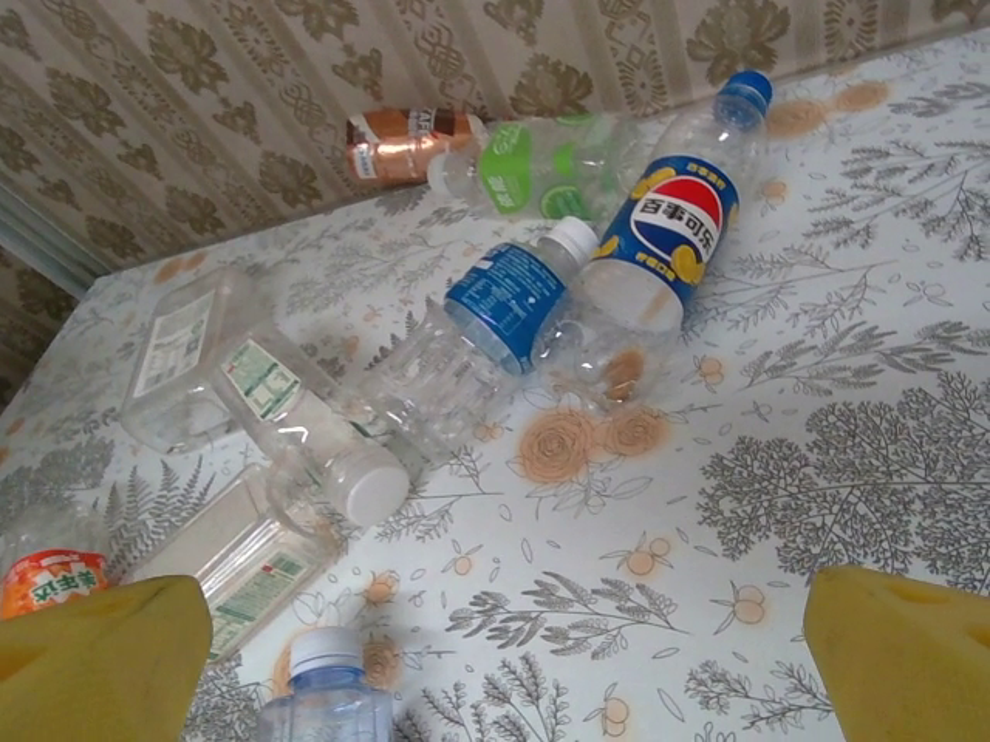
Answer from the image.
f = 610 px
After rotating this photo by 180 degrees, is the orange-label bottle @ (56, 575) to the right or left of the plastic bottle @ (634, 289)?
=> Right
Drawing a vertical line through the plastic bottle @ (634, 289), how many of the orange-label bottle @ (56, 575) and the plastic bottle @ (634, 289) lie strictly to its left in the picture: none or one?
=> One
